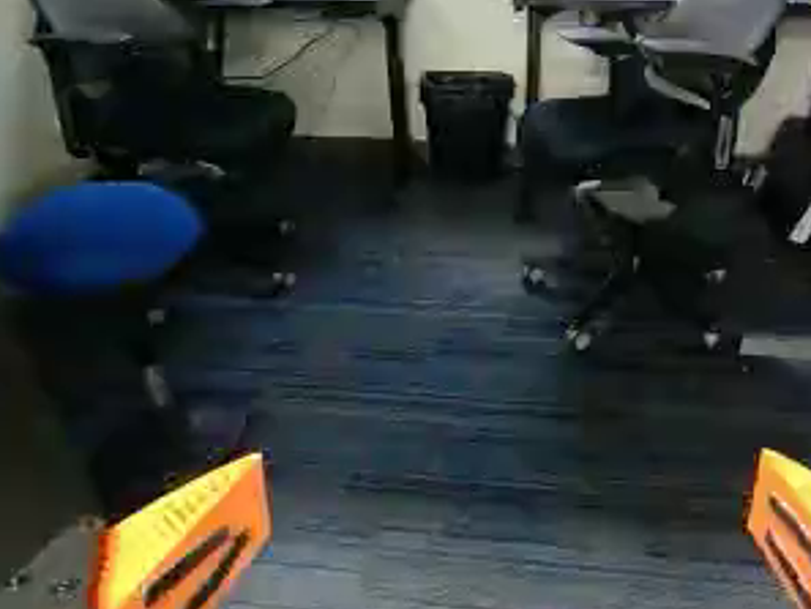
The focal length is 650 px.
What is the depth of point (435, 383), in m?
1.66
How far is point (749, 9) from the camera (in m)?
1.47
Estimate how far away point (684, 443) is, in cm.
147.6
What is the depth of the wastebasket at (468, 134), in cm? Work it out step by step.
Physical size ~ 42.3 cm
Edges: (468, 72), (468, 178)
Size in the image = 178 - 72 = 106 px
Depth = focal length * physical size / size in the image = 650 * 42.3 / 106 = 259.4 cm
